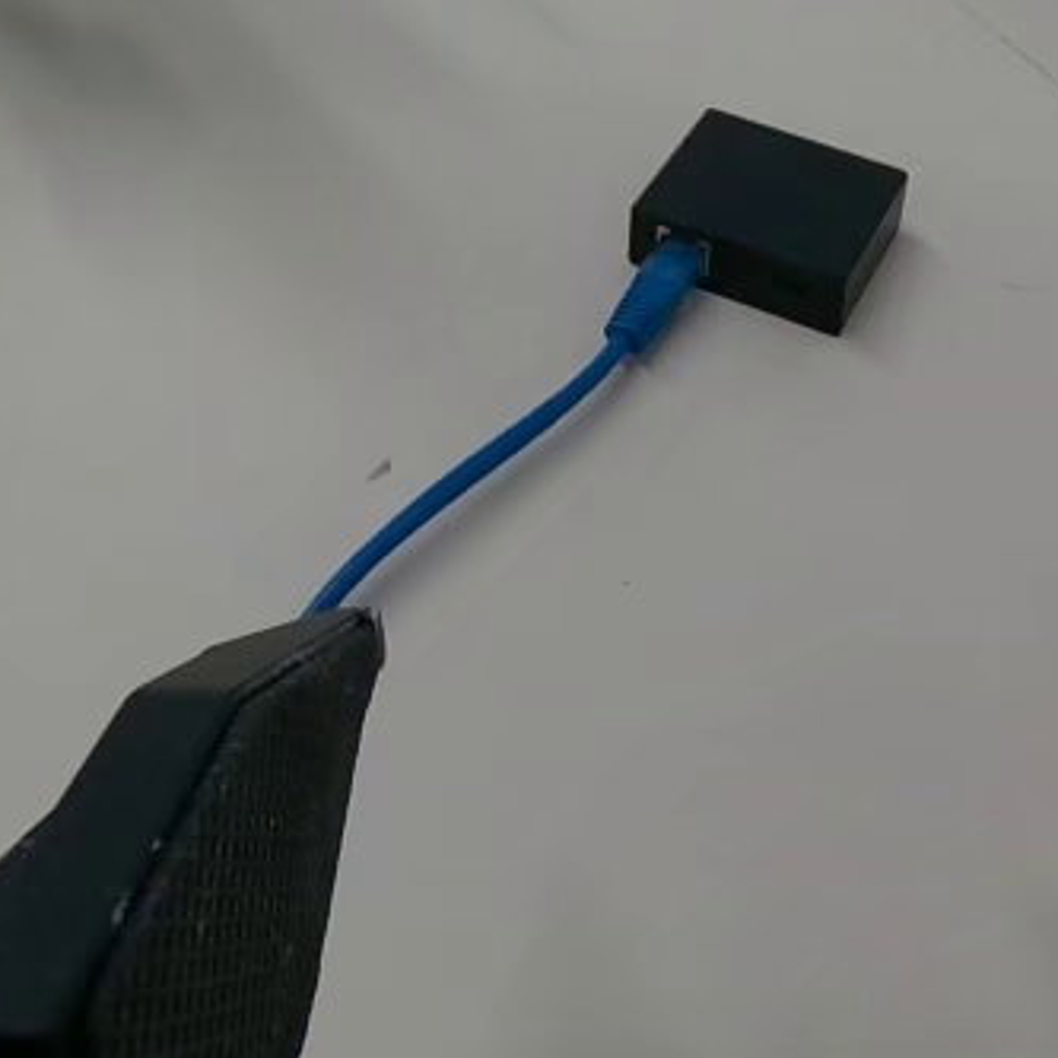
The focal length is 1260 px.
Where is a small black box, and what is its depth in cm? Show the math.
Pixel: (799, 214)
Edge pixels: (655, 176), (879, 257)
Size in the image = √((879 - 655)² + (257 - 176)²) = 238 px
Real size ≈ 5.6 cm
Depth = focal length × real size / size in the image = 1260 × 5.6 / 238 = 29.6 cm
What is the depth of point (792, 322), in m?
0.29
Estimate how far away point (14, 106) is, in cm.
32.4
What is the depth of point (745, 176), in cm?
29.5
